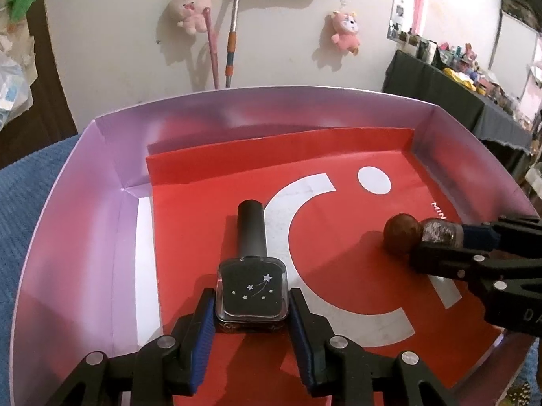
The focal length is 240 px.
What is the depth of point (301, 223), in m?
0.160
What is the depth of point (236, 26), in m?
0.789
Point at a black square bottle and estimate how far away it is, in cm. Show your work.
Position in the image: (251, 293)
Endpoints: (219, 266), (284, 266)
Span in the image = 284 - 219 = 65 px
Real span ≈ 3.2 cm
Distance from the camera = focal length · real span / span in the image = 240 · 3.2 / 65 = 11.8 cm
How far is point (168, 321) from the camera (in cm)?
11.9
